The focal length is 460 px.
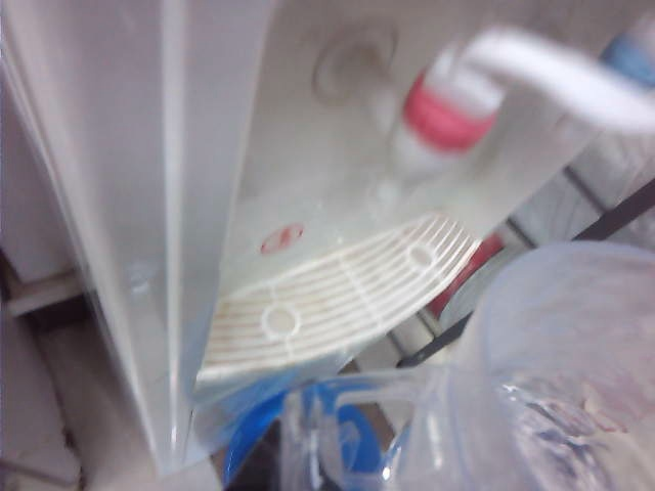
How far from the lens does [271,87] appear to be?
0.152 metres

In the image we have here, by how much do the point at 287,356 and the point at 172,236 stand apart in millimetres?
178

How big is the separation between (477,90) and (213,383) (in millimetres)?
232

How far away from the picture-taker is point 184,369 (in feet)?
0.783

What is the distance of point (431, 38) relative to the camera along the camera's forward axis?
0.558 feet

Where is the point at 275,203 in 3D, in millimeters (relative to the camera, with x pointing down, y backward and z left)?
(-21, -223, 29)

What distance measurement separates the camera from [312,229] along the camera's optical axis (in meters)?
0.273

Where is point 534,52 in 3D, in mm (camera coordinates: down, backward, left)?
(-47, -112, -47)

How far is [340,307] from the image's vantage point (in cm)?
31.2

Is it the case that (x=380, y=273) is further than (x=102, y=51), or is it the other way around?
(x=380, y=273)

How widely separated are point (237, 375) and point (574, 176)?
1.430 feet

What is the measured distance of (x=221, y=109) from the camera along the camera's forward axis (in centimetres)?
8.9

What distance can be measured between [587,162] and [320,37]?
47.0cm

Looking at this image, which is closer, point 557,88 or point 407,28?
point 557,88

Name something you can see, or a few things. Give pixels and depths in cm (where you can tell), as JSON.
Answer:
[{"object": "red-collared hot water outlet", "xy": [445, 115]}, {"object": "slotted drip tray", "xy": [338, 297], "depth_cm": 31.5}, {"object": "mug", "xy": [558, 389]}]

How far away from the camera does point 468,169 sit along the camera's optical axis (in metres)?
0.322

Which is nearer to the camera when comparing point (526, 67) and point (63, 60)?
point (63, 60)

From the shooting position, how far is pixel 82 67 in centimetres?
7.1
